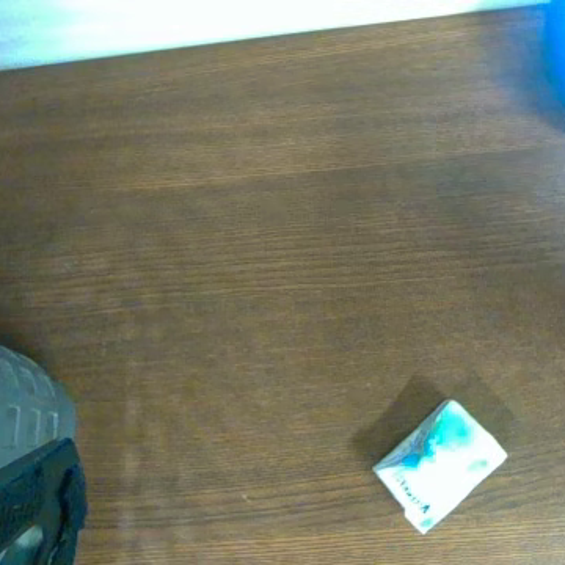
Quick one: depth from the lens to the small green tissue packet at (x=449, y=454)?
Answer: Somewhere near 33.4 cm.
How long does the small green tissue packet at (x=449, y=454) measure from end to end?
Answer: Somewhere around 7.4 cm.
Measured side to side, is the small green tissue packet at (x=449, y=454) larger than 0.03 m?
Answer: Yes
